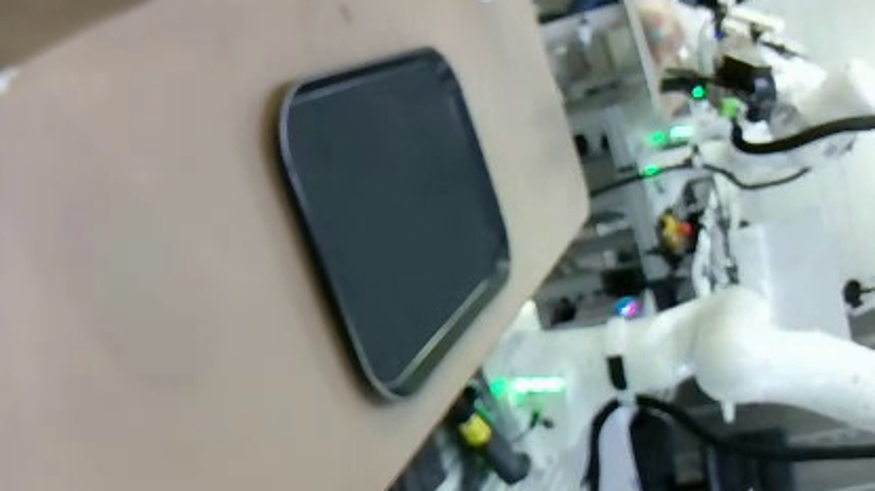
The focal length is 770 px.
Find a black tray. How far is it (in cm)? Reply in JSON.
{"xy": [378, 146], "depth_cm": 64.7}
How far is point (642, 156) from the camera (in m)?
2.503
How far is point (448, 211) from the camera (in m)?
0.736
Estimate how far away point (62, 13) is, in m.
0.248
